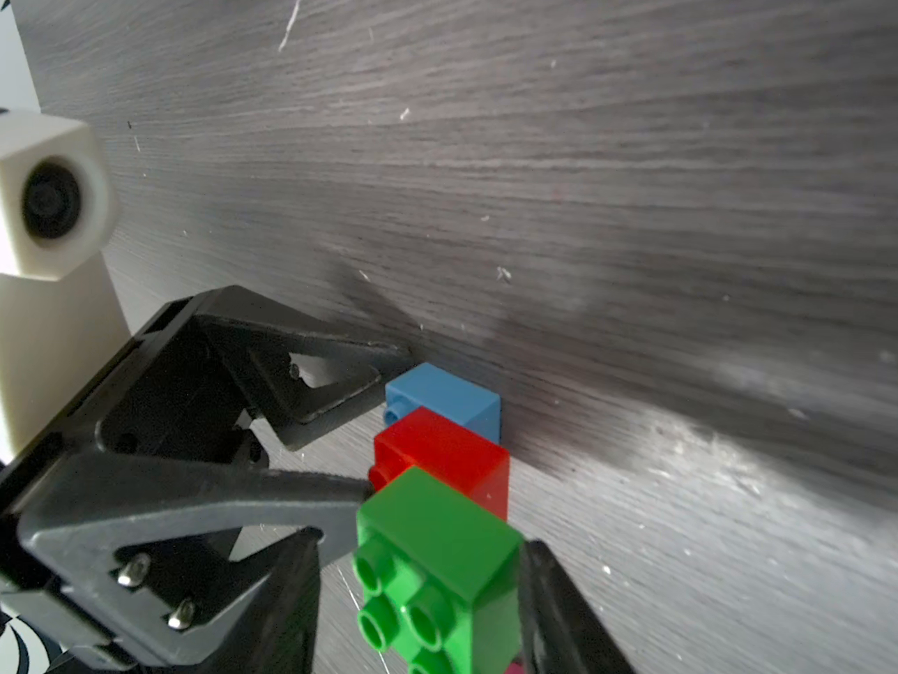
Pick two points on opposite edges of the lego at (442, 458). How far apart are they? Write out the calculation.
Real size: about 3.5 cm
Edges: (374, 442), (509, 474)
Apparent size = sqrt((509 - 374)^2 + (474 - 442)^2) = 139 px
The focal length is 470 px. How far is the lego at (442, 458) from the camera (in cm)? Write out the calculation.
Distance from the camera = focal length * real size / apparent size = 470 * 3.5 / 139 = 11.8 cm
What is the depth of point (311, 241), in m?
0.19
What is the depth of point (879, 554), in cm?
8.8
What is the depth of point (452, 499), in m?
0.10
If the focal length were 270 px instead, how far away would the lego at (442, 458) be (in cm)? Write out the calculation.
Distance from the camera = focal length * real size / apparent size = 270 * 3.5 / 139 = 6.8 cm
